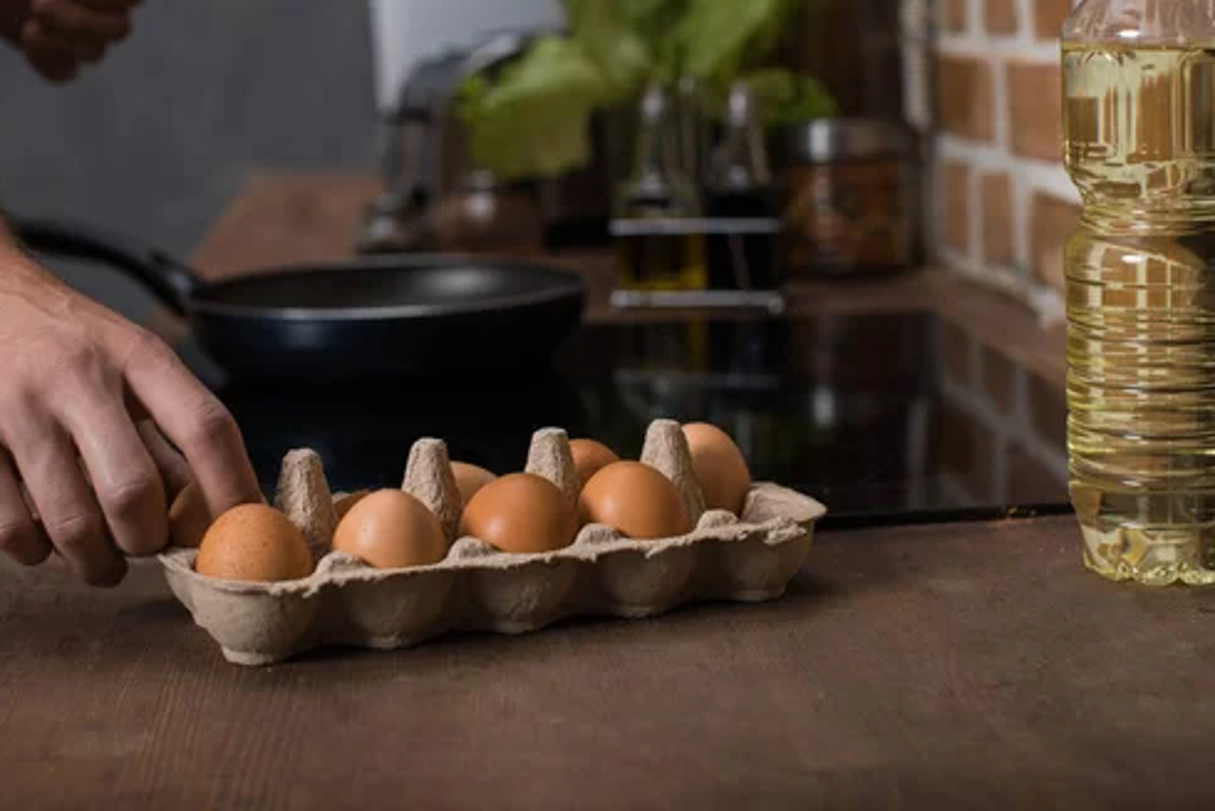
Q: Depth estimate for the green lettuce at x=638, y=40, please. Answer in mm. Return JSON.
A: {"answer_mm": 2202}
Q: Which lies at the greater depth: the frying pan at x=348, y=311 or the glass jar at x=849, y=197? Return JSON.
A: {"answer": "glass jar"}
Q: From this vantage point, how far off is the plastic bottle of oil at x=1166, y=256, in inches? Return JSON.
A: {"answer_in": 52.7}
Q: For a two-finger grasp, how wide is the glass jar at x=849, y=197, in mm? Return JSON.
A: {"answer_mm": 94}
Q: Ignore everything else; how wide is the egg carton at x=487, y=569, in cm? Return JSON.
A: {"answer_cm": 8.5}
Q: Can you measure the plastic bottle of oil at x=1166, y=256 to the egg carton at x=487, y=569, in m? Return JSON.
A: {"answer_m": 0.337}
